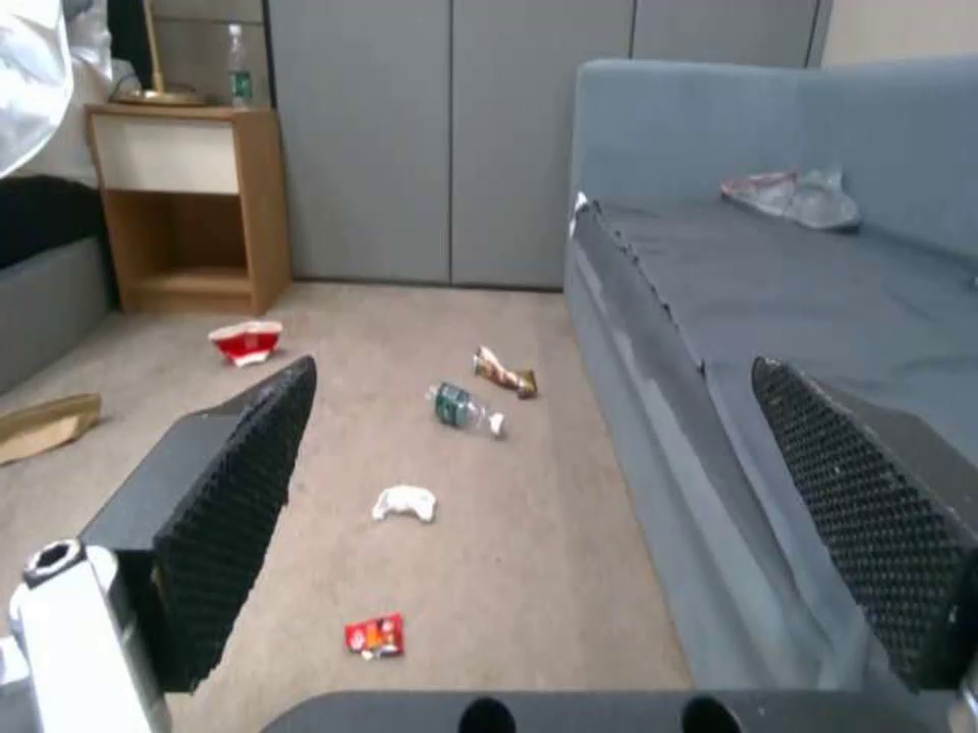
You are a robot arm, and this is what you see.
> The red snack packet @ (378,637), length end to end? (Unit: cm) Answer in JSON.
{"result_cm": 7.3}
